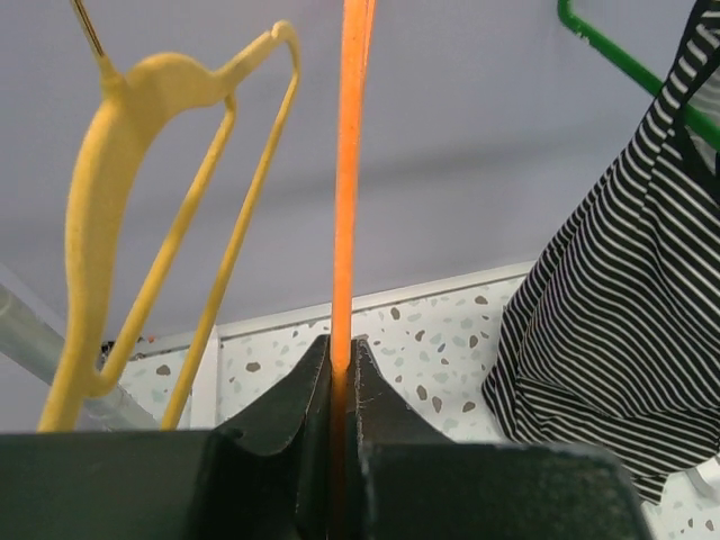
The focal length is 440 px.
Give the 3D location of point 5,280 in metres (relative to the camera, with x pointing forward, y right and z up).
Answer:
(0.434, -0.363, -0.007)

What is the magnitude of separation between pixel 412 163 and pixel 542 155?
6.40 inches

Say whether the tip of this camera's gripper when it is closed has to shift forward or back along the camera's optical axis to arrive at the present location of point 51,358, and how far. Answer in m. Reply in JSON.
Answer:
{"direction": "forward", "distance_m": 0.070}

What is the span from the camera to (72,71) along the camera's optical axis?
1.035 ft

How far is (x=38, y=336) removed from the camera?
0.687ft

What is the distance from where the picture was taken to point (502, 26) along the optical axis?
1.212 feet

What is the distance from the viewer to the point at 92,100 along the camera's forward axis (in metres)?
0.338

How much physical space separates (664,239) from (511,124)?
0.189 m

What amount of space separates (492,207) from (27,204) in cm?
50.0

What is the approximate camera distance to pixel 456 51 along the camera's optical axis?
0.378 m

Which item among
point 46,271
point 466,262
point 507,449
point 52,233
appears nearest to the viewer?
point 507,449

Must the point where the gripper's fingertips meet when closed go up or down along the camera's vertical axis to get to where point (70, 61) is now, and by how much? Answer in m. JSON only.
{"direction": "up", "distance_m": 0.176}

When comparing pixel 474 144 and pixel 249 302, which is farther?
pixel 249 302

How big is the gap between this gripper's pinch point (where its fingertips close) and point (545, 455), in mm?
117

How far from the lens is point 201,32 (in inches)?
12.40

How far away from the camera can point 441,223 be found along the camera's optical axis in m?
0.565

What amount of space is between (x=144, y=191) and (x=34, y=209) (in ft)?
0.317

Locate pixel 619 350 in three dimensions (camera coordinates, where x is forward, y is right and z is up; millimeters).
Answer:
(412, 239, -73)

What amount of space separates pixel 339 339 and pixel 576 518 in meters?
0.088

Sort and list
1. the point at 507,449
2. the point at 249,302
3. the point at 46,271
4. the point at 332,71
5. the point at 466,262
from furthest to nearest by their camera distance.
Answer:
1. the point at 466,262
2. the point at 249,302
3. the point at 46,271
4. the point at 332,71
5. the point at 507,449

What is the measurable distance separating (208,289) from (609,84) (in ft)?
1.677

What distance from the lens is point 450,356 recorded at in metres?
0.587

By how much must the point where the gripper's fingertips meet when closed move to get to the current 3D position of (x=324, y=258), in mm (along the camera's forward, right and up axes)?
(412, -46, 44)

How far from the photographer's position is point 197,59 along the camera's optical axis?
32.8 cm

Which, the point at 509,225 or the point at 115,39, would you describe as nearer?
the point at 115,39

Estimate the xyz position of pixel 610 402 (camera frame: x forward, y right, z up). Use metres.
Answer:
(0.436, 0.244, -0.129)
